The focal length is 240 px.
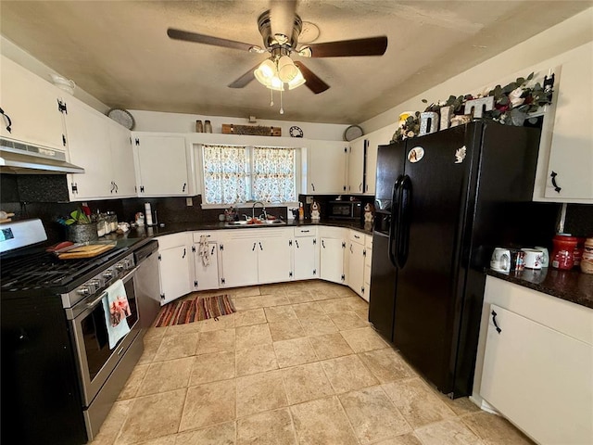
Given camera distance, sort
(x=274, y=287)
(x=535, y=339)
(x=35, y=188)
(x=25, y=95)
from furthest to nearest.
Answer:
(x=274, y=287) > (x=35, y=188) > (x=25, y=95) > (x=535, y=339)

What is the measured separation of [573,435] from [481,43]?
8.02 feet

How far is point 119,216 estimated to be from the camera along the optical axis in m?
3.03

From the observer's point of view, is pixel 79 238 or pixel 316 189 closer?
pixel 79 238

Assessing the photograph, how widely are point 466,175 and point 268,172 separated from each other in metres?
2.68

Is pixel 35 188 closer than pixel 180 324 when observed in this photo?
Yes

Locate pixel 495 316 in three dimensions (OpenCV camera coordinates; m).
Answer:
(1.19, 0.56, 1.41)

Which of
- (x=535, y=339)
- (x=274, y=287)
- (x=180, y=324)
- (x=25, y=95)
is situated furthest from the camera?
(x=274, y=287)

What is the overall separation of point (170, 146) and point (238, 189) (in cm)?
102

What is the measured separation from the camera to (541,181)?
4.71ft

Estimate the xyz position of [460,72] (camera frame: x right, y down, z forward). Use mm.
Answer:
(1545, -1405, 2219)

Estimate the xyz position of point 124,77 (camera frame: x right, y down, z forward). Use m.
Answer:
(-1.67, -1.41, 2.29)

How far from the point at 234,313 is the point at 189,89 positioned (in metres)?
2.52

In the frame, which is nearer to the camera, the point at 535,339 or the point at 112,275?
the point at 535,339

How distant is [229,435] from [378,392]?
100cm

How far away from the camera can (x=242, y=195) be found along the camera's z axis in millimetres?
3545

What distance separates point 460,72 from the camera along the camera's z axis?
2223mm

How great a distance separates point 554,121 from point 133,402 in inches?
123

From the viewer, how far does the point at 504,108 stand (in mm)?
1436

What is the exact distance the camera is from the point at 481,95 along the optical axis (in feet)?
5.04

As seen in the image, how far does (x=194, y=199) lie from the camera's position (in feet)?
11.3

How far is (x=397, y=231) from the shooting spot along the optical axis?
184 centimetres

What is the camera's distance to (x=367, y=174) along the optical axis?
10.5ft
